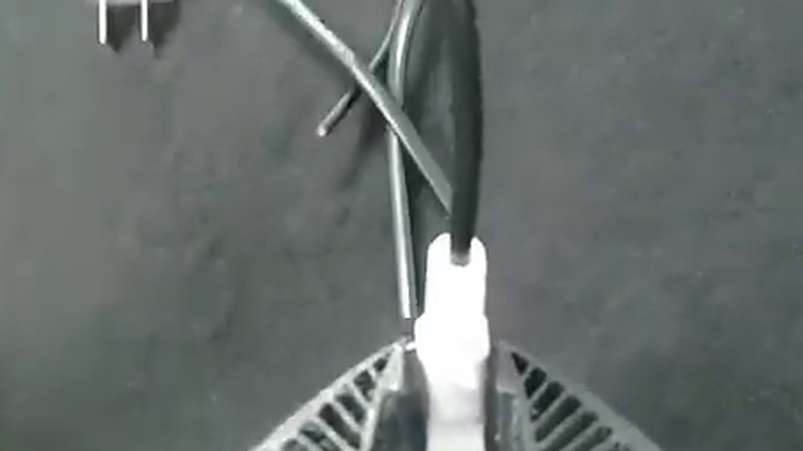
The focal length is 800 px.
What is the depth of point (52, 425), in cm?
20.1
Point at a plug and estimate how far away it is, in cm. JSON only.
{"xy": [452, 315], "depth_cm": 12.6}
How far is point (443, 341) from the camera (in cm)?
12.6
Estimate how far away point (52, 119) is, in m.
0.231
